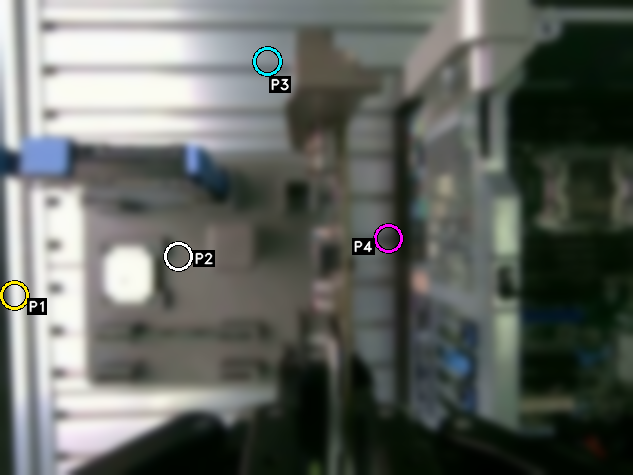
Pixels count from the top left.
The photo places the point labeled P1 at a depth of 388 mm.
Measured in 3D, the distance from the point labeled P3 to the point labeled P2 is 199 mm.
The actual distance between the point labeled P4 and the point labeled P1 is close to 352 mm.
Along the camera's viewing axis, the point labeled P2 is 393 mm out.
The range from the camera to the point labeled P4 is 415 mm.
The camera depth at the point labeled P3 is 406 mm.
